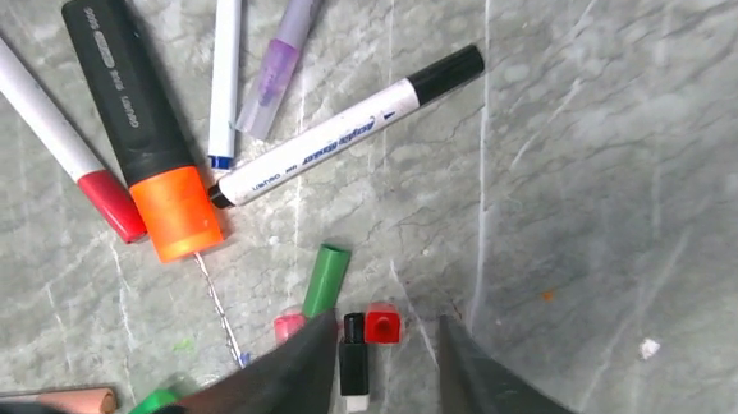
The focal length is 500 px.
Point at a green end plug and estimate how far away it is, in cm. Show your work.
Pixel: (334, 258)
Edge pixels: (311, 278), (340, 287)
Size in pixels = √((340 - 311)² + (287 - 278)²) = 30 px
Physical size ≈ 1.3 cm
Distance = focal length × physical size / size in pixels = 500 × 1.3 / 30 = 21.7 cm
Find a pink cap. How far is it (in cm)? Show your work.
Pixel: (100, 185)
Edge pixels: (89, 173), (142, 237)
Size in pixels = √((142 - 89)² + (237 - 173)²) = 83 px
Physical size ≈ 3.2 cm
Distance = focal length × physical size / size in pixels = 500 × 3.2 / 83 = 19.3 cm
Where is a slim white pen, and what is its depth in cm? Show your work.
Pixel: (404, 96)
Edge pixels: (212, 202), (480, 55)
Size in pixels = √((480 - 212)² + (202 - 55)²) = 306 px
Physical size ≈ 12.2 cm
Distance = focal length × physical size / size in pixels = 500 × 12.2 / 306 = 19.9 cm
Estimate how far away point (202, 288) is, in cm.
21.5
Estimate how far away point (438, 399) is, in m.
0.22
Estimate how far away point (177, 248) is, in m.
0.20
